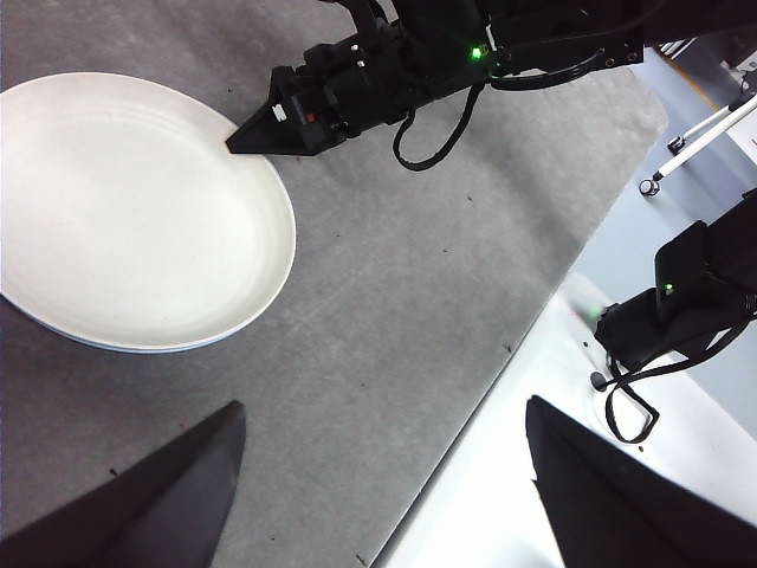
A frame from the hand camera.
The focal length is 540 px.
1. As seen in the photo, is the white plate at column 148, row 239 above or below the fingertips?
above
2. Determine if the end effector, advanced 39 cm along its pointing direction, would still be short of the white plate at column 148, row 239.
no
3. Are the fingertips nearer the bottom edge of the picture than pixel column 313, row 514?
no
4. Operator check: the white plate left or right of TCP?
left
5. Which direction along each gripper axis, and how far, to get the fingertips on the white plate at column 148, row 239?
left 15.8 cm; down 2.5 cm; forward 23.6 cm
